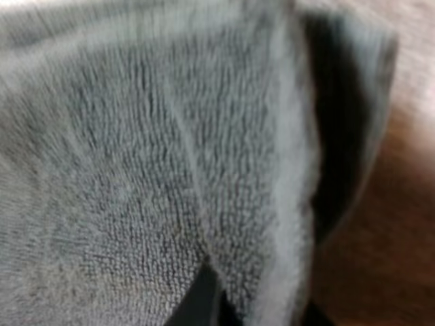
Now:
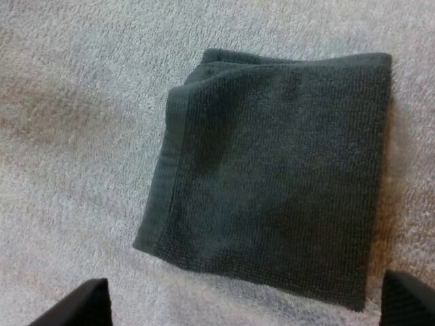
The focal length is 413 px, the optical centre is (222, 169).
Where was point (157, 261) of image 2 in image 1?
out of view
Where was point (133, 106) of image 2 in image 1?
out of view
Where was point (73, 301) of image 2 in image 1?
on the gripper
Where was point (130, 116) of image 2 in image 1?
out of view
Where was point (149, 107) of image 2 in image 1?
out of view
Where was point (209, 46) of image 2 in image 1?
out of view
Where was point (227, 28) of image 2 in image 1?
out of view
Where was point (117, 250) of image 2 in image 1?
out of view
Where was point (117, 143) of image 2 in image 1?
out of view
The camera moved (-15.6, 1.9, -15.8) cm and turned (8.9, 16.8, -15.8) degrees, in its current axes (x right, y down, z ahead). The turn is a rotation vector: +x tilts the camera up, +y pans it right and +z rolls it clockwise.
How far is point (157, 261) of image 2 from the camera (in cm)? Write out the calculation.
Same point in image 1: out of view, so can't triangulate
Estimated depth ≈ 31.0 cm
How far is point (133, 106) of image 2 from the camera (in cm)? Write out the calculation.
Same point in image 1: out of view, so can't triangulate
Estimated depth ≈ 33.0 cm
